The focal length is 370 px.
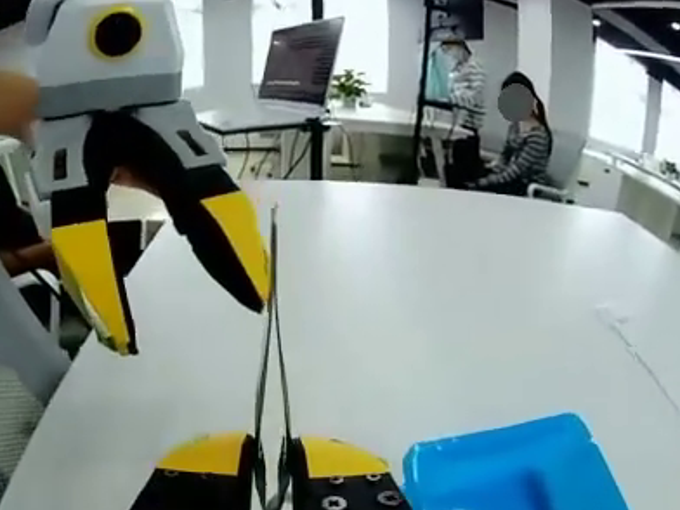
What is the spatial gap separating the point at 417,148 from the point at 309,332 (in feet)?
6.164

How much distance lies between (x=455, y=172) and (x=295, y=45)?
170.2 cm

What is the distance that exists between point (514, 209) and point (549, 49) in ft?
12.639

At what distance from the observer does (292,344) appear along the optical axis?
11.62 inches

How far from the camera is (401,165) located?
2.707 metres

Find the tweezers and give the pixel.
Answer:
(271,342)

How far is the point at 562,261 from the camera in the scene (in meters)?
0.507

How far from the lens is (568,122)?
3.502 m

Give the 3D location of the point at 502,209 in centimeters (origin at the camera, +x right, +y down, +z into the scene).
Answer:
(33.8, -9.6, 70.3)

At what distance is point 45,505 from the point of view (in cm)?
12.2

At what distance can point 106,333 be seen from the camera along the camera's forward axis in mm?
98

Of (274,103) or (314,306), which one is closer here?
(314,306)

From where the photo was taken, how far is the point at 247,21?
3.732 meters

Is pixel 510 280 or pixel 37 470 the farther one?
pixel 510 280

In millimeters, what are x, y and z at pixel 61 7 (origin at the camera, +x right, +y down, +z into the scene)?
(-118, -117, 101)

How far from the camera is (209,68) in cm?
393.3

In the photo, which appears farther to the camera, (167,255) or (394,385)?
(167,255)

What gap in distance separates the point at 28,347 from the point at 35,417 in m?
0.057
